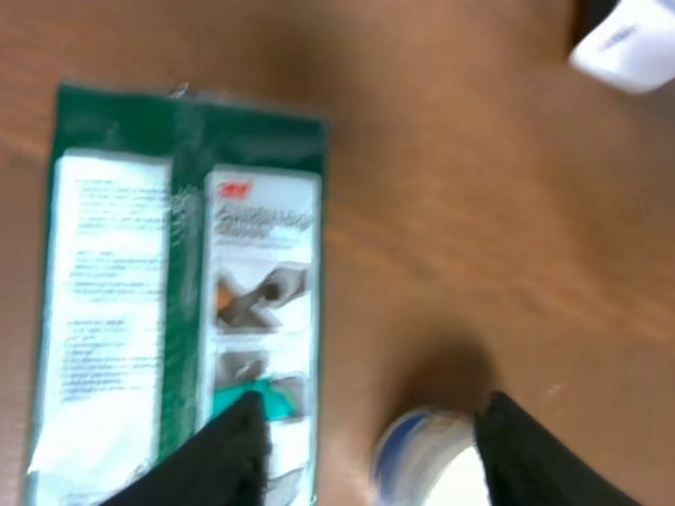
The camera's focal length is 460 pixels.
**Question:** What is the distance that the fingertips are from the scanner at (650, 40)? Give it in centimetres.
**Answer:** 35.6

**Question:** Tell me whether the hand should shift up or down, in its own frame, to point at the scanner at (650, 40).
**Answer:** up

